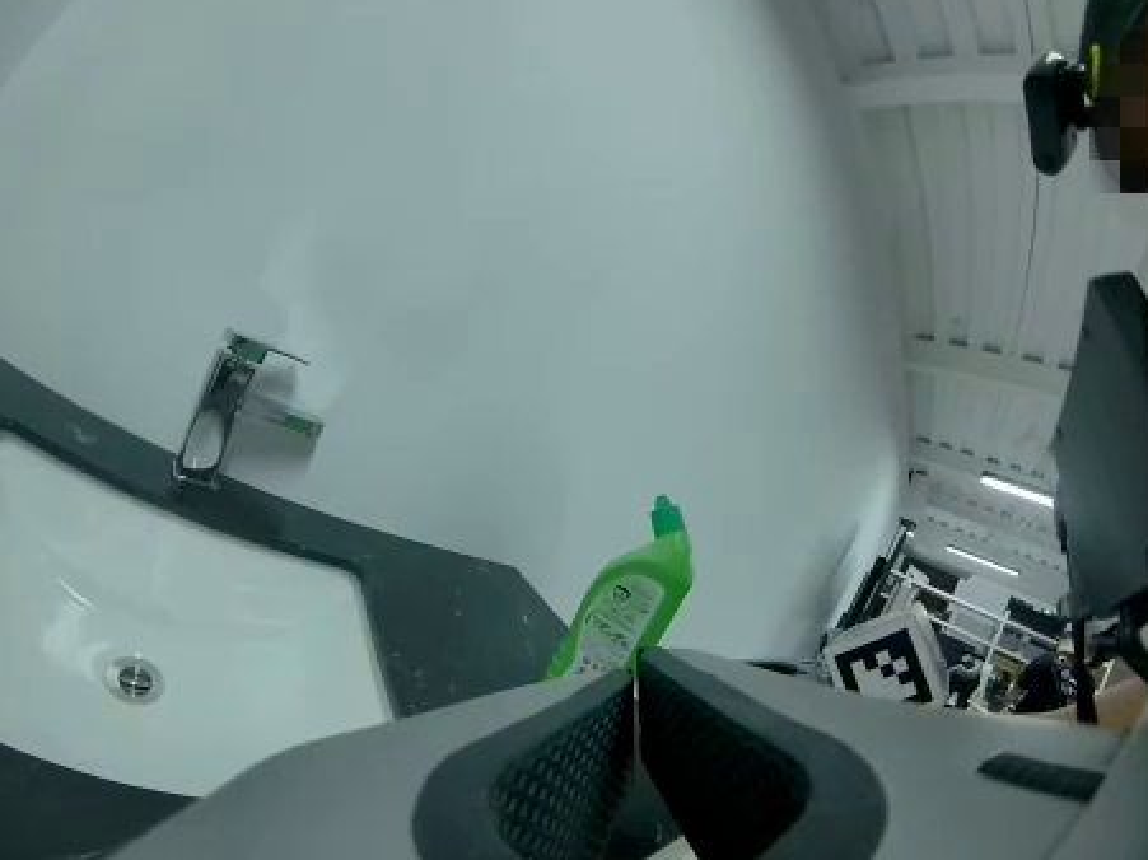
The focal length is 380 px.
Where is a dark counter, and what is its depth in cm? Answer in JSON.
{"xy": [456, 617], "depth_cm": 40.3}
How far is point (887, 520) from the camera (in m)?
3.42
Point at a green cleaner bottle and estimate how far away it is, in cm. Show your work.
Location: (632, 596)
Edges: (594, 577), (669, 627)
Size in the image = √((669 - 594)² + (627 - 577)²) = 90 px
Physical size ≈ 8.4 cm
Distance = focal length × physical size / size in the image = 380 × 8.4 / 90 = 35.5 cm
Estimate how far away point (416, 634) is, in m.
0.33
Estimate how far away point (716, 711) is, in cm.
7.4
